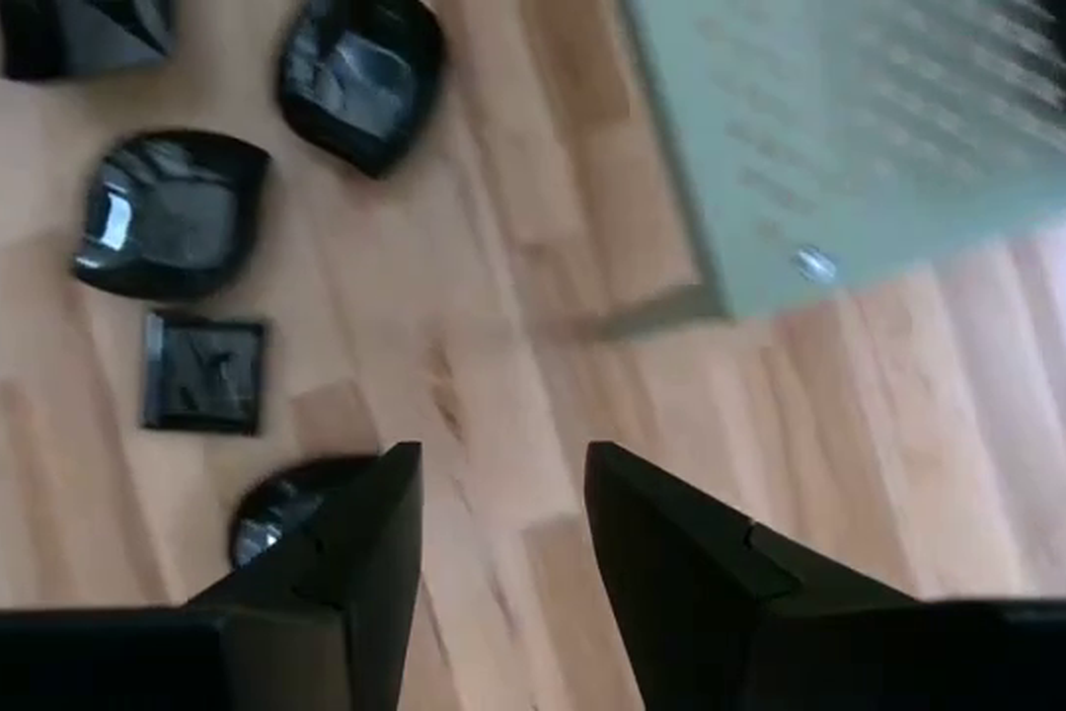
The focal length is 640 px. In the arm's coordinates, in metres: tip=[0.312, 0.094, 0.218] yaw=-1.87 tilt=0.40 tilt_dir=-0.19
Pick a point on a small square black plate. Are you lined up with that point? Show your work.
Small square black plate: at (206, 354)
Going straight down, the gripper lands at: (492, 409)
Error right in the picture: about -0.147 m
Error up in the picture: about 0.027 m
Picture right, in the arm's axes = (cos(yaw), sin(yaw)) = (cos(-1.87), sin(-1.87)) = (-0.295, -0.956)
Picture up, in the arm's axes = (-sin(yaw), cos(yaw)) = (0.956, -0.295)
Move = error right * picture right + error up * picture up = -0.147 * (-0.295, -0.956) + 0.027 * (0.956, -0.295) = (0.069, 0.133) m
Goal = tip + move = (0.312, 0.094) + (0.069, 0.133) = (0.381, 0.227) m
Length of the move = sqrt(0.069^2 + 0.133^2) = 0.150 m
Lined up (within 0.02 m)? 0.150 >= 0.02, so no
